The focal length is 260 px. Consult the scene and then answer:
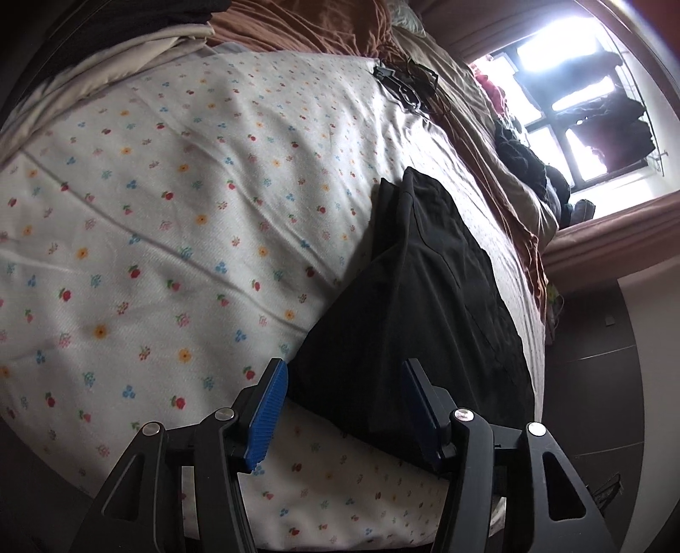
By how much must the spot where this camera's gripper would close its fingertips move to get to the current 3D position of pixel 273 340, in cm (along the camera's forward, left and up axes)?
(2.5, 4.1, 0.7)

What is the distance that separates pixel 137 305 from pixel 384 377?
0.154 metres

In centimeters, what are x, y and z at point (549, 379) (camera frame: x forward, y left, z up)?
(137.1, -151.8, -61.5)

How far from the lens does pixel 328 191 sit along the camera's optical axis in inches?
8.48

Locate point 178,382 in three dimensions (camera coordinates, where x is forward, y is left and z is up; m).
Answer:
(0.110, 0.084, -0.045)

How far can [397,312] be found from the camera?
0.187 m

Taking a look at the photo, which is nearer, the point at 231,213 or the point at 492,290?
the point at 231,213

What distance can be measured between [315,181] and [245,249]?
0.095m

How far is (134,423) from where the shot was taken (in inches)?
3.41

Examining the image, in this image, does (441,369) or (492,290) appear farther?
(492,290)

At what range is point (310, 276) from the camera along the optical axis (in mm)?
186

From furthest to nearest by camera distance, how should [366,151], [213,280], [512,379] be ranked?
[512,379] > [366,151] > [213,280]

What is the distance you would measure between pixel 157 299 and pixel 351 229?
16.7 cm

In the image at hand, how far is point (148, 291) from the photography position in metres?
0.109

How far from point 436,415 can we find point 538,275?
1.135m

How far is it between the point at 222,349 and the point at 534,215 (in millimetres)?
1262

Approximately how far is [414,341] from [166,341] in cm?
16.7

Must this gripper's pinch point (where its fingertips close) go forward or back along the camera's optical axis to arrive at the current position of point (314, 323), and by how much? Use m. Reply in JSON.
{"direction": "forward", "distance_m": 0.049}

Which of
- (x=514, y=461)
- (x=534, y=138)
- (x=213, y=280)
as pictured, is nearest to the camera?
(x=514, y=461)

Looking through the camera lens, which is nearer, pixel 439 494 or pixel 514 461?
pixel 514 461

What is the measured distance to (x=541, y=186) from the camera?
1.006 metres

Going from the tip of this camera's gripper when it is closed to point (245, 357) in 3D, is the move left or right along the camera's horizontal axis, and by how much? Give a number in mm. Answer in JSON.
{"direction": "left", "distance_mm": 54}

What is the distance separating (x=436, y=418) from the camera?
0.073 meters

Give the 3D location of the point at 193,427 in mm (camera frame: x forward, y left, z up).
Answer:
(68, 49, -44)

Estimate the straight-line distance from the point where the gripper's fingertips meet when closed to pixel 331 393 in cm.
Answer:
3.3

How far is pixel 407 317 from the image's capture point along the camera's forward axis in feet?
0.637

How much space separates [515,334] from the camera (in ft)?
1.455
